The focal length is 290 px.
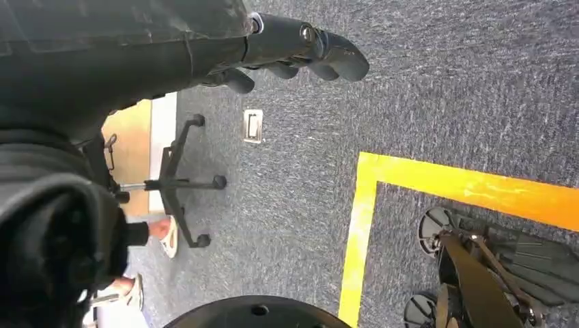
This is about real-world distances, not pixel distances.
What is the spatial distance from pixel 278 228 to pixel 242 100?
0.428m

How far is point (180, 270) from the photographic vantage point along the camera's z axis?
1332 mm

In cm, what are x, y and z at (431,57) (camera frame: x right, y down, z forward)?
(24.8, -19.5, 52.4)

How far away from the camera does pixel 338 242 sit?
27.20 inches

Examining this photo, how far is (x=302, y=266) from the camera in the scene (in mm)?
776

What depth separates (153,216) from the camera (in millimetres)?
1476

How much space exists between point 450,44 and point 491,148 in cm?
19.1

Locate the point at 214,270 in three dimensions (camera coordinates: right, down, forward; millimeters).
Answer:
(-308, 403, 1117)

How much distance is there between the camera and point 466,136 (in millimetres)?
489

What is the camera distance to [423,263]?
1.805 feet

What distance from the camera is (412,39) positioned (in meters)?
0.549

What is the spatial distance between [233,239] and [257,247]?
13.2 centimetres

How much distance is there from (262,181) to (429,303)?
53.8 centimetres

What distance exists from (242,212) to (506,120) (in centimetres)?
75.3

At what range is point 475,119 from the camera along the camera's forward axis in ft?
1.571

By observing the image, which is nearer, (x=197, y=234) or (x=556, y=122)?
(x=556, y=122)

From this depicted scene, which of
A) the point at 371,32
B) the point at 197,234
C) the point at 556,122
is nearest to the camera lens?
the point at 556,122

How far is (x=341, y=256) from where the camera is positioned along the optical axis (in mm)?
687

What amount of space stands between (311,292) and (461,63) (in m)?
0.617

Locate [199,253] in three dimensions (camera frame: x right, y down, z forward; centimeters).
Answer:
(-39.4, 36.3, 120.3)

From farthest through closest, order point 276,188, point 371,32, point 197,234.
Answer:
point 197,234
point 276,188
point 371,32

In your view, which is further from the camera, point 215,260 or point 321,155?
point 215,260
